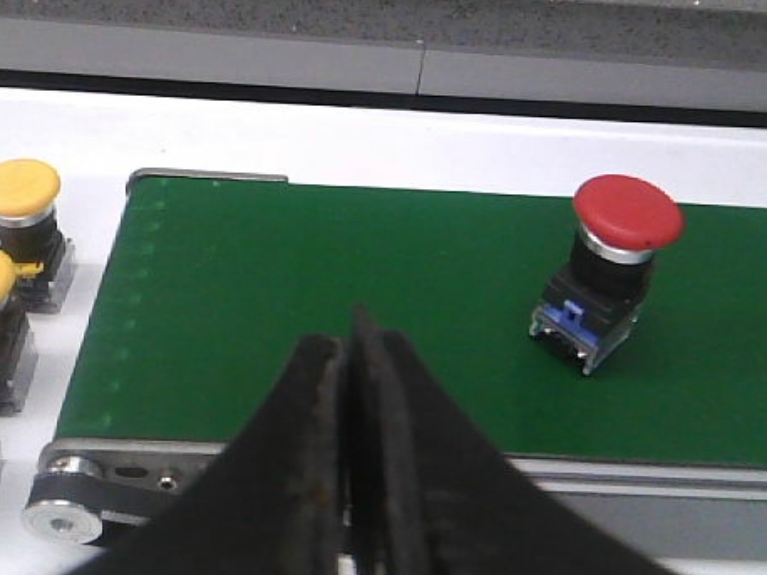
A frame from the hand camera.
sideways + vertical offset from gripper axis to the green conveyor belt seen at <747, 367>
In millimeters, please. Right 171 millimetres, down 115 millimetres.
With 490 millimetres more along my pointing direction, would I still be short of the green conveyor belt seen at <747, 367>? No.
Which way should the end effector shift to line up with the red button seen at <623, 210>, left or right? Right.
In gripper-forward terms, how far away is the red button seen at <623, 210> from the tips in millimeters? 195 millimetres.
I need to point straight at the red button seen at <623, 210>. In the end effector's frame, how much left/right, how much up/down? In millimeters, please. Right 109 millimetres, down 42 millimetres.
